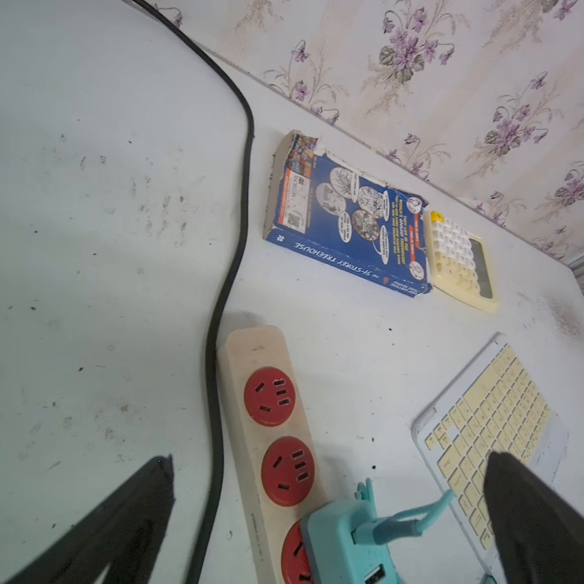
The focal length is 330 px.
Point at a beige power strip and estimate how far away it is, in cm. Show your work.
Pixel: (255, 386)
Opposite edges: (235, 463), (312, 448)
Apparent size = sqrt((312 - 235)**2 + (463 - 448)**2) = 78 px
True size ~ 5.0 cm
Depth = focal length * true size / apparent size = 330 * 5.0 / 78 = 21.2 cm
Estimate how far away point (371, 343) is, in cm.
33.1
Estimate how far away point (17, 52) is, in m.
0.269
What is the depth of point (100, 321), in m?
0.215
